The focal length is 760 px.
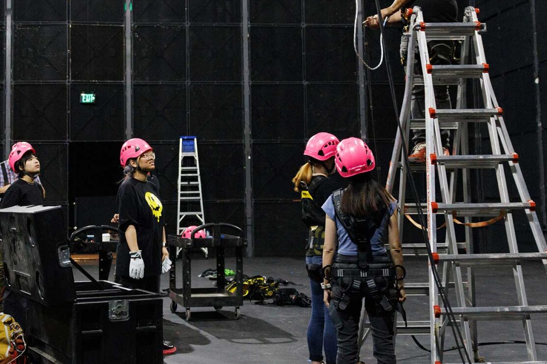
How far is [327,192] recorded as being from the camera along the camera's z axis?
5556 millimetres

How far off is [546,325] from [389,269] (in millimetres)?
4453

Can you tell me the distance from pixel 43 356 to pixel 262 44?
11199 millimetres

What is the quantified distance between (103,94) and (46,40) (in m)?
1.61

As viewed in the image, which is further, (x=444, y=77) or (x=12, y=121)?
(x=12, y=121)

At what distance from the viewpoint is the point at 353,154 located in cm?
455

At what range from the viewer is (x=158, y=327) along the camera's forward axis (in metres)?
5.40

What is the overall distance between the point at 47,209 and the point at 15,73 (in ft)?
35.1

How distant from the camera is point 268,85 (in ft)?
52.2

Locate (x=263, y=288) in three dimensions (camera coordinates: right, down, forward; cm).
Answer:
(-15, 140, 1025)

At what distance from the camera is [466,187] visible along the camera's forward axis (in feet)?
18.9

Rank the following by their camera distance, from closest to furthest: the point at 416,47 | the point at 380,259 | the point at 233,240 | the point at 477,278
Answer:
the point at 380,259
the point at 416,47
the point at 233,240
the point at 477,278

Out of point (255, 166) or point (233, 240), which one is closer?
point (233, 240)

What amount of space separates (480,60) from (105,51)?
11.0 metres

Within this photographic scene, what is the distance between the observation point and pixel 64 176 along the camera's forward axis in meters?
14.8

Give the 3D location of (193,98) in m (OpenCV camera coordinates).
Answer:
(-1.65, -1.72, 15.56)

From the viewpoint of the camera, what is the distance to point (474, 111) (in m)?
5.11

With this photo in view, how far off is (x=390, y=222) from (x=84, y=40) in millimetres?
11749

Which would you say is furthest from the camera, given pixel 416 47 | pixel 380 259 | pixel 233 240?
pixel 233 240

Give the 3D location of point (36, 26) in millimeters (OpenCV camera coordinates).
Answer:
(-4822, -3175, 14845)

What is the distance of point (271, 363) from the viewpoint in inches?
254

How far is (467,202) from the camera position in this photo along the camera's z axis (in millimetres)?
5508

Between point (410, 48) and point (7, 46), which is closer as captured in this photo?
point (410, 48)
